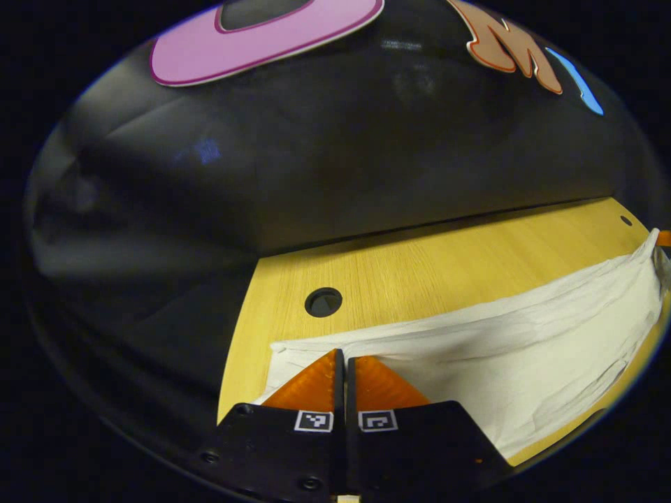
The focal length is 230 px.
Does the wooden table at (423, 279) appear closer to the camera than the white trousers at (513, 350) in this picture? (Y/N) N.
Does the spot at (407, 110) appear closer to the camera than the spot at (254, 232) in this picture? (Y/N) Y.
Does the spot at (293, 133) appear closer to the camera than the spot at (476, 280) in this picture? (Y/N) Y.
